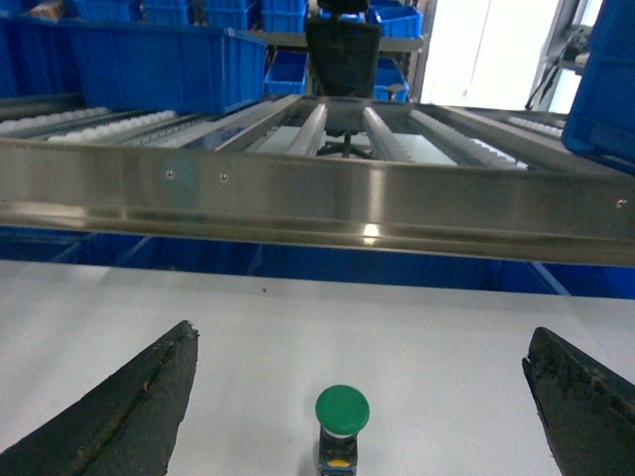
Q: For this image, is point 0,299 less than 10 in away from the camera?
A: no
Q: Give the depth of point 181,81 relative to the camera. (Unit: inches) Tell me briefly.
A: Its depth is about 33.6 in.
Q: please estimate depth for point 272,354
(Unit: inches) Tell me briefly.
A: I'd estimate 16.1 in.
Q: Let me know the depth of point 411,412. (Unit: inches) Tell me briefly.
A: 14.3 in.
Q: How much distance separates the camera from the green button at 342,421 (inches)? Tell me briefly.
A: I'd estimate 10.5 in.
